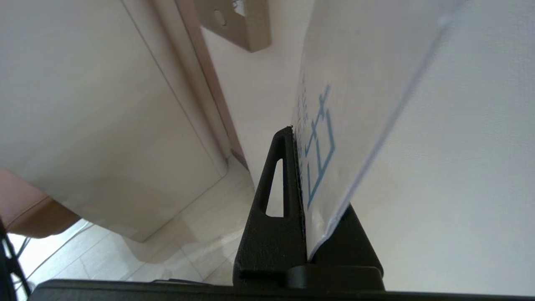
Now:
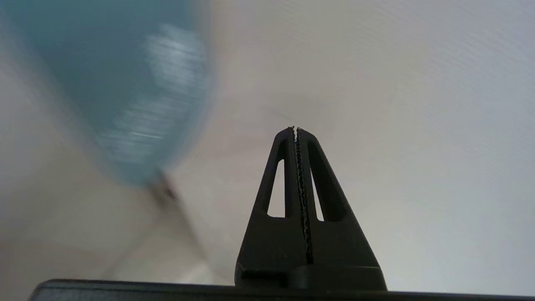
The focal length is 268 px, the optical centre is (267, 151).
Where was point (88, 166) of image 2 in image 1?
[158, 122]
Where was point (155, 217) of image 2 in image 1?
[214, 171]
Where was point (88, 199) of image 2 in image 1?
[158, 150]
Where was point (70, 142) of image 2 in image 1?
[143, 100]
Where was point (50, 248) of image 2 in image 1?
[130, 187]
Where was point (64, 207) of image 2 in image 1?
[139, 155]
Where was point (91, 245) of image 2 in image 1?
[160, 188]
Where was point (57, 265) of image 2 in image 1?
[134, 201]
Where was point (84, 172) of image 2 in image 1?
[155, 126]
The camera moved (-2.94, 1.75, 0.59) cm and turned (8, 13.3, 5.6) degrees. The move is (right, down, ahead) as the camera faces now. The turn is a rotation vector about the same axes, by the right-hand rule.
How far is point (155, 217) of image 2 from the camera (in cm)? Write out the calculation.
Match in image 1: (214, 171)
Lens distortion: small
With the camera's turn undone = (214, 171) rotated by (-8, -13.3, -5.6) degrees = (147, 221)
Disparity in x = 147 - 155 = -8 px, too small to triangulate
Depth by eye ~ 100.3 cm
